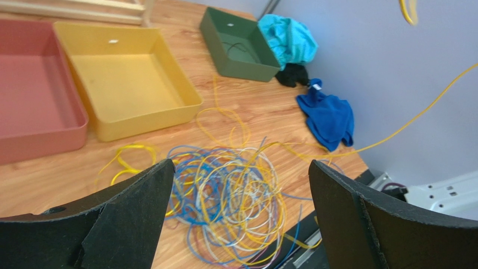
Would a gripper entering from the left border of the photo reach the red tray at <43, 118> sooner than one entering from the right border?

yes

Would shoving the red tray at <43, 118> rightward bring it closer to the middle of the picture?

yes

